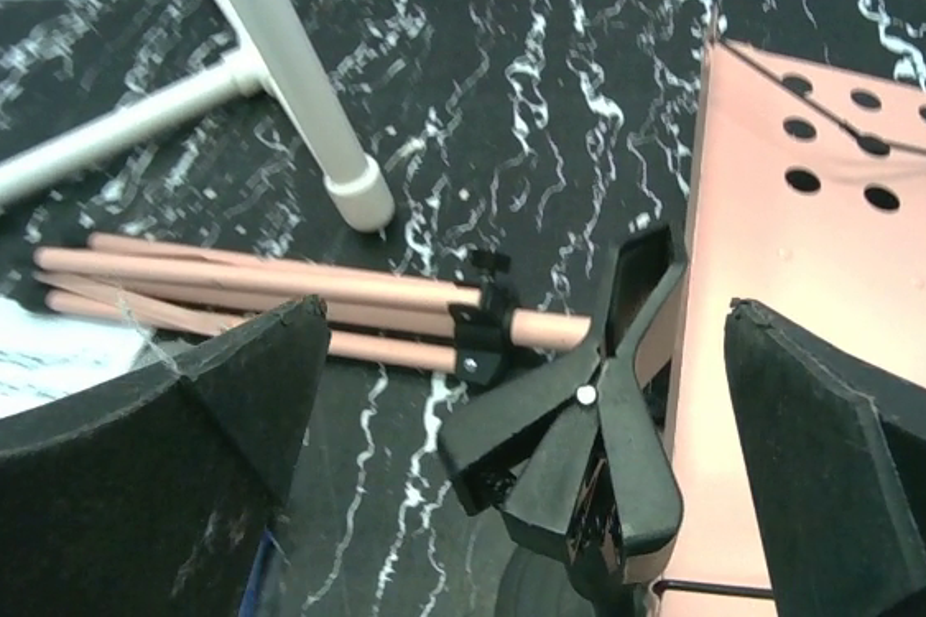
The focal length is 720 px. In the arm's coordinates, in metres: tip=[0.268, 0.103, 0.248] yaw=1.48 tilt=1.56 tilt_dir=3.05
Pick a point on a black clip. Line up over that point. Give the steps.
Black clip: pixel (486, 346)
Where the gripper would land: (608, 583)
Gap right in the image ≈ -0.056 m
Gap up in the image ≈ 0.112 m
Image right, in the arm's axes = (cos(yaw), sin(yaw)) = (cos(1.48), sin(1.48)) = (0.091, 0.996)
Image up, in the arm's axes = (-sin(yaw), cos(yaw)) = (-0.996, 0.091)
Move = gap right · image right + gap up · image up = -0.056 · (0.091, 0.996) + 0.112 · (-0.996, 0.091) = (-0.117, -0.046) m
New position = tip + move = (0.268, 0.103) + (-0.117, -0.046) = (0.151, 0.057) m
Distance to move = √((-0.117)² + (-0.046)²) = 0.126 m
Already lined up (within 0.02 m)? 0.126 ≥ 0.02, so no
